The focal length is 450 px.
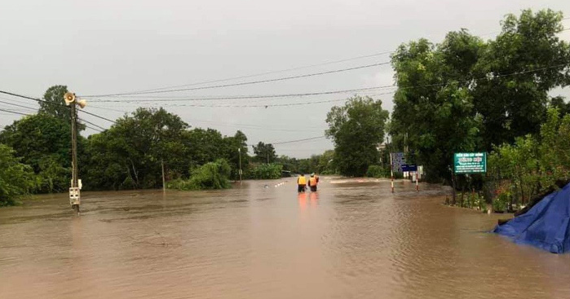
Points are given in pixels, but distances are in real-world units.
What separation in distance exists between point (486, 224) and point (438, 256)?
5.09 meters

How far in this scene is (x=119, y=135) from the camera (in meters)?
53.4

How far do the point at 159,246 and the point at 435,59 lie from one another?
17.7 metres

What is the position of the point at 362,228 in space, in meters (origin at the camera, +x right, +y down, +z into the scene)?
(2.34, 2.39, 13.71)

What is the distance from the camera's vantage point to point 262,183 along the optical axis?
61784 millimetres

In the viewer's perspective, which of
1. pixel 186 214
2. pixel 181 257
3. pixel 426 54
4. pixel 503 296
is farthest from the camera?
pixel 426 54

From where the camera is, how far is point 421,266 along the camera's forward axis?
839 cm

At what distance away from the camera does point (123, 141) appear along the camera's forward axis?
174 feet

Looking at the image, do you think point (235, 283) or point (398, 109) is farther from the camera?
point (398, 109)

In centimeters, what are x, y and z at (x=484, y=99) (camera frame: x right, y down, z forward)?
(1176, -293, 2663)

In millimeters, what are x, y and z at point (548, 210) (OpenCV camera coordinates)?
(5695, 1323, 9777)

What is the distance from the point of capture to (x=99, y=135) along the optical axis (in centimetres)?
5438

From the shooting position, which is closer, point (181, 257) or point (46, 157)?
point (181, 257)

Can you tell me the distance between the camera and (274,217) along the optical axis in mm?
17677

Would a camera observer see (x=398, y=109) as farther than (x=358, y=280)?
Yes

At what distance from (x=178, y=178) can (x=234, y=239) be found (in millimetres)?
40452

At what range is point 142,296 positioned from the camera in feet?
22.8

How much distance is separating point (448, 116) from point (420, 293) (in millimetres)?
15523

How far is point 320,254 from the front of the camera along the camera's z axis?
9848 mm

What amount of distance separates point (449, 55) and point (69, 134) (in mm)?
46405

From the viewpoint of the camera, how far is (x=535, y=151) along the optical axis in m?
15.3

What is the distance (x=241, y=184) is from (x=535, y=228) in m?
51.1

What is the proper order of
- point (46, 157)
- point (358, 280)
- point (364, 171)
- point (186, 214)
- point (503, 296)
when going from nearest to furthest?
point (503, 296) → point (358, 280) → point (186, 214) → point (46, 157) → point (364, 171)
